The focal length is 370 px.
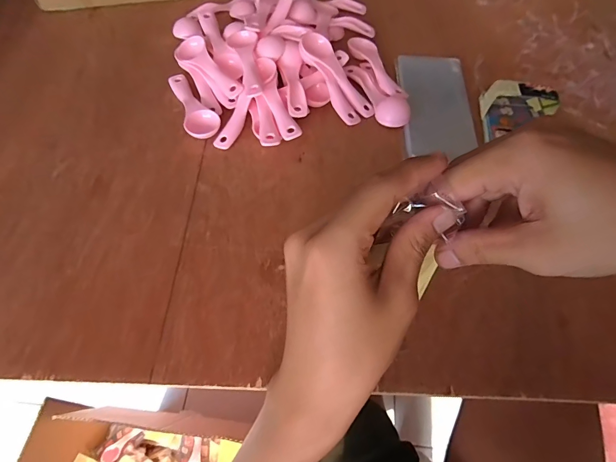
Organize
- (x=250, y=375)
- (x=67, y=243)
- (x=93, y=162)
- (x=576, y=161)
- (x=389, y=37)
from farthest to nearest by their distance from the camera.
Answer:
(x=389, y=37), (x=93, y=162), (x=67, y=243), (x=250, y=375), (x=576, y=161)

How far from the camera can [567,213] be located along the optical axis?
0.538 ft

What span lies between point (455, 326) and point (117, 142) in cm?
37.3

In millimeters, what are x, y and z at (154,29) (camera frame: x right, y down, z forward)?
(-202, -264, 491)

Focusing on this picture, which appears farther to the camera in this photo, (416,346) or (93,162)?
(93,162)

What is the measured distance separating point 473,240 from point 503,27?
1.475ft

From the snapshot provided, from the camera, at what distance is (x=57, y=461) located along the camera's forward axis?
0.697 meters

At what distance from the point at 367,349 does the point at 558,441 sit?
0.335 meters

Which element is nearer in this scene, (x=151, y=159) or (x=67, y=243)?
(x=67, y=243)

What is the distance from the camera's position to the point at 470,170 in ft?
0.607

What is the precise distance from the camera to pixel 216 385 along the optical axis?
0.268 metres

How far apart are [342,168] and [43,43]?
43.2 cm

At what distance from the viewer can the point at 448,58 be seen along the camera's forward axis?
1.515 feet

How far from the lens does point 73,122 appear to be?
411 mm

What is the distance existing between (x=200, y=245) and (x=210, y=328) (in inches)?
3.03

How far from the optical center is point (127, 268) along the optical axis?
319 millimetres

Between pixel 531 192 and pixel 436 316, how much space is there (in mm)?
151

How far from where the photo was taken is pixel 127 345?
283 mm

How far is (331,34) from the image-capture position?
1.578 ft

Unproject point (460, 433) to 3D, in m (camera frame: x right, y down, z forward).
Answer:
(0.177, 0.235, 0.434)

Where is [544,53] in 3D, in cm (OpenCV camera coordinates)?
(29.9, -22.4, 47.3)

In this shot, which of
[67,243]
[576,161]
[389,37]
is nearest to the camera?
[576,161]

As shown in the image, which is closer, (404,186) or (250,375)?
(404,186)
